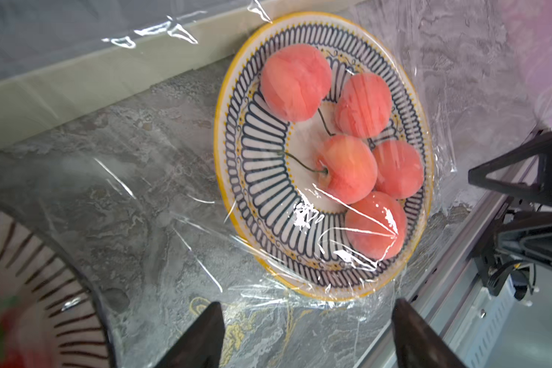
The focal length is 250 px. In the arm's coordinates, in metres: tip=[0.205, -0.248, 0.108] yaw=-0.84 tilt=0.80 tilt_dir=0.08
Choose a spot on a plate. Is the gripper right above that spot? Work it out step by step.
Plate: pixel (264, 189)
Going straight down, the gripper lands at: (236, 263)
Error right in the image ≈ 0.016 m
Error up in the image ≈ 0.049 m
Image right, in the arm's axes = (cos(yaw), sin(yaw)) = (cos(-0.84), sin(-0.84)) = (0.667, -0.745)
Image up, in the arm's axes = (-sin(yaw), cos(yaw)) = (0.745, 0.667)
Move = error right · image right + error up · image up = 0.016 · (0.667, -0.745) + 0.049 · (0.745, 0.667) = (0.047, 0.021) m
Goal = tip + move = (0.205, -0.248) + (0.047, 0.021) = (0.252, -0.227) m
Length of the move = √(0.047² + 0.021²) = 0.051 m
Lined up (within 0.02 m)? 0.051 ≥ 0.02, so no
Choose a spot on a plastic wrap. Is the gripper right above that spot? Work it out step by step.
Plastic wrap: pixel (171, 202)
Going straight down, the gripper lands at: (236, 263)
Error right in the image ≈ -0.043 m
Error up in the image ≈ 0.040 m
Image right, in the arm's axes = (cos(yaw), sin(yaw)) = (cos(-0.84), sin(-0.84)) = (0.667, -0.745)
Image up, in the arm's axes = (-sin(yaw), cos(yaw)) = (0.745, 0.667)
Move = error right · image right + error up · image up = -0.043 · (0.667, -0.745) + 0.040 · (0.745, 0.667) = (0.001, 0.059) m
Goal = tip + move = (0.205, -0.248) + (0.001, 0.059) = (0.206, -0.189) m
Length of the move = √(0.001² + 0.059²) = 0.059 m
Lined up (within 0.02 m)? 0.059 ≥ 0.02, so no
